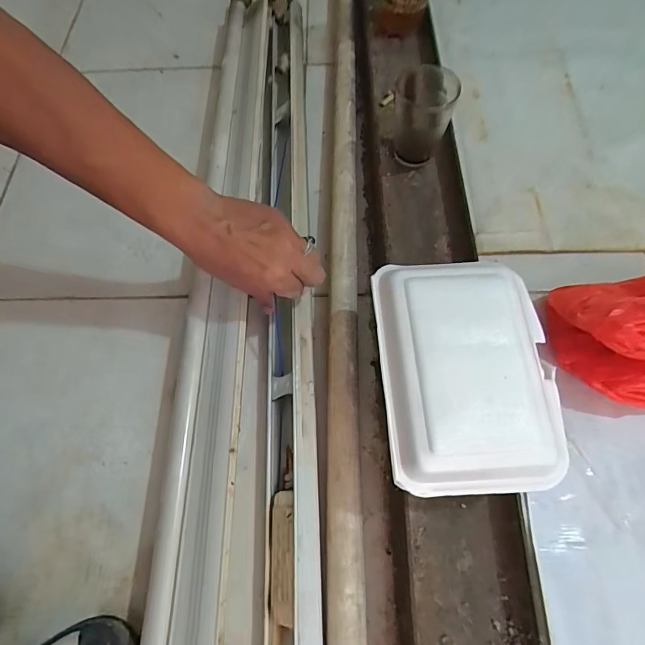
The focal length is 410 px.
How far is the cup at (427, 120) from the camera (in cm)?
46.3
